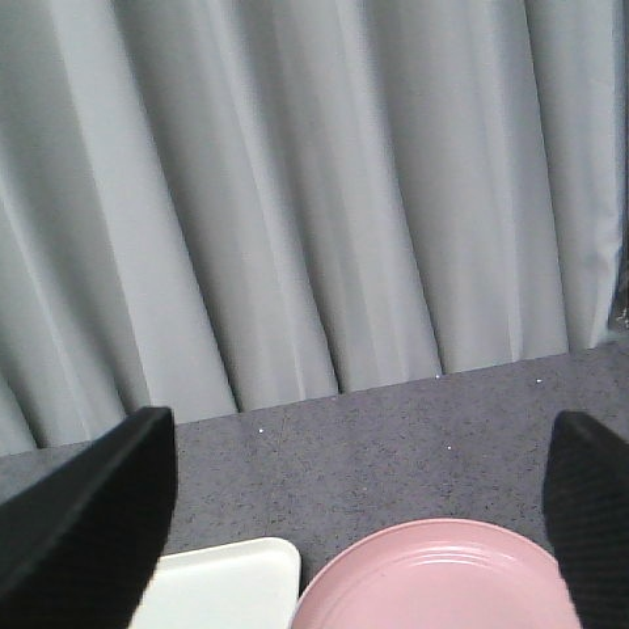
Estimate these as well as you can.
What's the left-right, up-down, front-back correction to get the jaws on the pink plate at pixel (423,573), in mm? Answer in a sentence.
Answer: From the current fingertip position, the pink plate at pixel (423,573) is reached by moving 45 millimetres right, 299 millimetres down and 278 millimetres forward.
